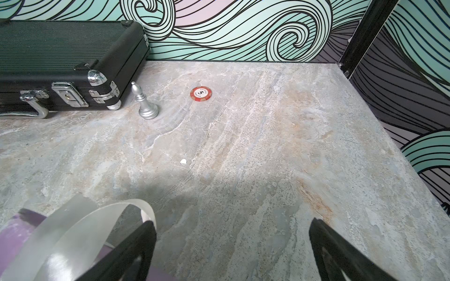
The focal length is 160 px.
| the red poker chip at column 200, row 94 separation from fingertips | 0.26 metres. |
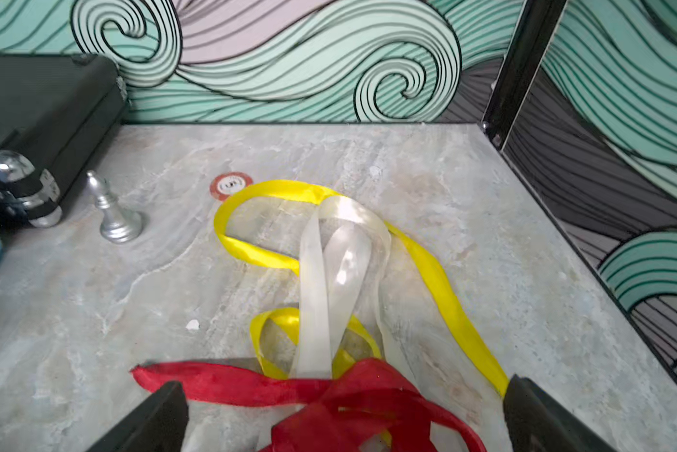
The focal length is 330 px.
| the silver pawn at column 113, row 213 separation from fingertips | 0.24 metres. |
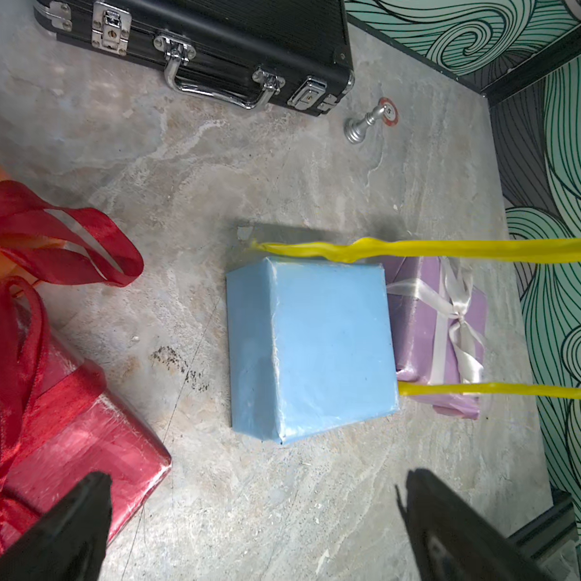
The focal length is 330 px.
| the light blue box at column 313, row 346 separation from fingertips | 0.17 metres. |
